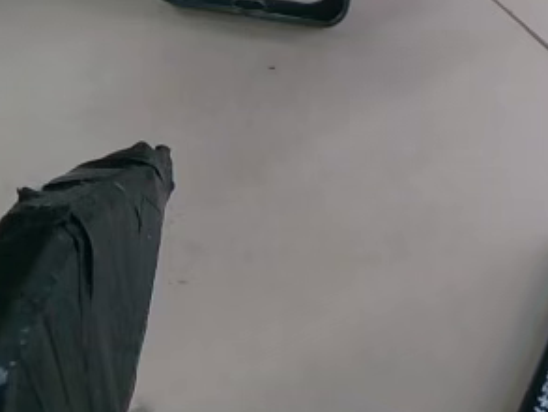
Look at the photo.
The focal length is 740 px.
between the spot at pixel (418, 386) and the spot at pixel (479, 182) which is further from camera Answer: The spot at pixel (479, 182)
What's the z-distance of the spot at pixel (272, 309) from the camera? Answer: 21.4 cm
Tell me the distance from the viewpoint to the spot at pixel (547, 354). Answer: 20.5 cm
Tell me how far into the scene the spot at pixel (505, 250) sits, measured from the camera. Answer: 23.1 cm
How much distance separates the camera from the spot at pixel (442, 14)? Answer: 29.9 cm
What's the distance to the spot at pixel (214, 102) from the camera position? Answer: 25.9 cm
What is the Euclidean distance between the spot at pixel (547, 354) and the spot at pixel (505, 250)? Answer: 3.8 cm
